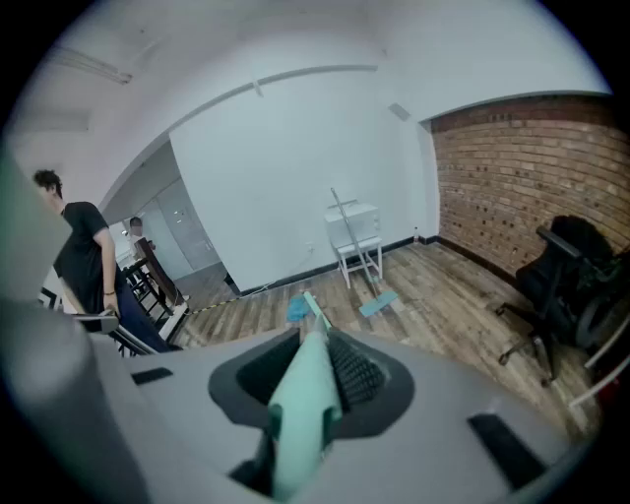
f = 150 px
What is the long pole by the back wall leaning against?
The pole is leaning against a small white piece of furniture.
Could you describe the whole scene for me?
A gripper with a pale green part in the middle faces a room with a wood-look floor, a large white wall and a brick wall on the right. A black office chair stands near the bricks, and a flat blue mop-like head on a pole rests on the floor near a small white piece of furniture. On the left, a person in a black T-shirt stands near the camera, with another person farther back.
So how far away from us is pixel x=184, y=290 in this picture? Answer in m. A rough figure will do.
2.5 metres
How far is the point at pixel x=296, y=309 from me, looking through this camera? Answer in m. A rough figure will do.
1.3 metres
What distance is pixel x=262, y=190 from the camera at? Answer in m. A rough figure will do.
1.3 metres
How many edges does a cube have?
Twelve edges
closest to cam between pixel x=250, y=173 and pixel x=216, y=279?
pixel x=250, y=173
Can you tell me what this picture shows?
It shows a wide fisheye view of a room with a wooden floor, white walls and a brick wall, with a gripper in the foreground and people off to the left.
